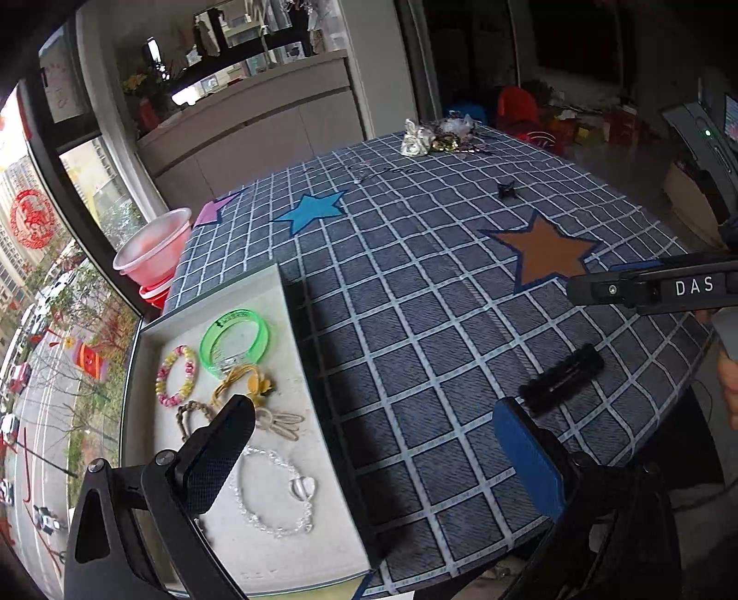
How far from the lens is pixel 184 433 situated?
0.199 metres

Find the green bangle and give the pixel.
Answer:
[237, 339]

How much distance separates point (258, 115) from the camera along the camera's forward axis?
1056 millimetres

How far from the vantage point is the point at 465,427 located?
0.585 ft

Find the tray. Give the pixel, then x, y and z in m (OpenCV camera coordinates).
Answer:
[295, 323], at (-0.066, 0.006, 0.238)

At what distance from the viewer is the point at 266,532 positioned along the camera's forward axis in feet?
0.483

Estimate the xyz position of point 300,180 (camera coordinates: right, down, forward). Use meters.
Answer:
(-0.147, -0.273, 0.517)

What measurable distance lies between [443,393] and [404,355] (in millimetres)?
46

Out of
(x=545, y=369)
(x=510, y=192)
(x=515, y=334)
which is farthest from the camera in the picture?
(x=510, y=192)

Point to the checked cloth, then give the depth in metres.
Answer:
(415, 300), 0.259 metres

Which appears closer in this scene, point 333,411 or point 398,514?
point 398,514

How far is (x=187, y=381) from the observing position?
0.774 feet

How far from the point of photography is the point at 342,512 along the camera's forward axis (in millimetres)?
154

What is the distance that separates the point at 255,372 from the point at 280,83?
1431 mm

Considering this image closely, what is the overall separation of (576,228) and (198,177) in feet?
5.133

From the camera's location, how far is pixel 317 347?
248mm

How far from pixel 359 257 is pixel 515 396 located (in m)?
0.216

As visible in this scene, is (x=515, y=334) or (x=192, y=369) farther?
(x=192, y=369)

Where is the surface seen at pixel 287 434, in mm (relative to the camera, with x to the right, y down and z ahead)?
(-64, 89, 195)

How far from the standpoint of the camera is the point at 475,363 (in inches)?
8.15
